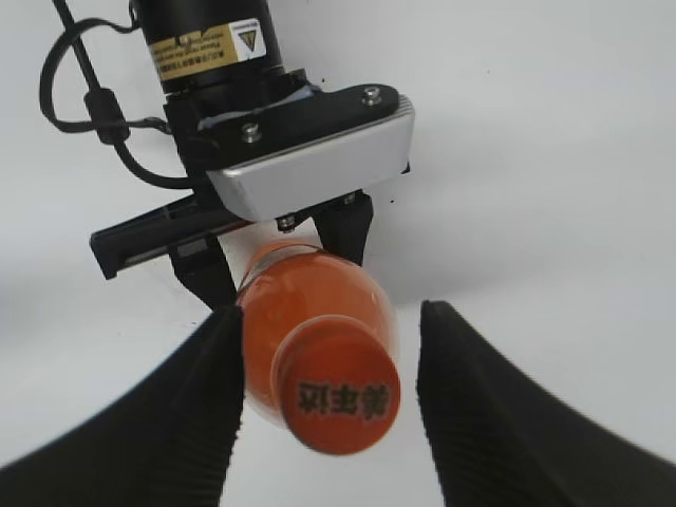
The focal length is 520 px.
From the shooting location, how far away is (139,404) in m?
0.079

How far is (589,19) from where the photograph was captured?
38.0cm

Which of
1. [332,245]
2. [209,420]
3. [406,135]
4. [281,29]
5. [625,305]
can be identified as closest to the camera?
[209,420]

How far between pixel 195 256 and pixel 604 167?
0.301 m

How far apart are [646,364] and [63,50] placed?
42.6 cm

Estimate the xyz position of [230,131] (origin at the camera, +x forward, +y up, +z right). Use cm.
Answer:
(16.9, 3.4, -3.6)

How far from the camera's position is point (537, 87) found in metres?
0.374

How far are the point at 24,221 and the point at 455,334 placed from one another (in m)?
0.317

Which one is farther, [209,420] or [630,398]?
[630,398]

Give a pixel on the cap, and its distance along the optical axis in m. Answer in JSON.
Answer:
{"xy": [336, 390], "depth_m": 0.117}

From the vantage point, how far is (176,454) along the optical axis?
7.2 cm

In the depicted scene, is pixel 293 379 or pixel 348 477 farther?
pixel 348 477

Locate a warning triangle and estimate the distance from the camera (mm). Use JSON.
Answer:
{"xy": [248, 40], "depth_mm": 214}

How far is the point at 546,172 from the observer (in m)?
0.376

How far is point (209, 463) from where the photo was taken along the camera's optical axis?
0.090 metres

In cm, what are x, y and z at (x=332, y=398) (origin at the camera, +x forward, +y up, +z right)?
(11.7, -3.7, -0.2)

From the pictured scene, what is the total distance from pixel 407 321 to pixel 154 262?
0.174 meters

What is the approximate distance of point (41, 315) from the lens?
32.9 centimetres

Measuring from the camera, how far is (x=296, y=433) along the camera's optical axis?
4.59 inches
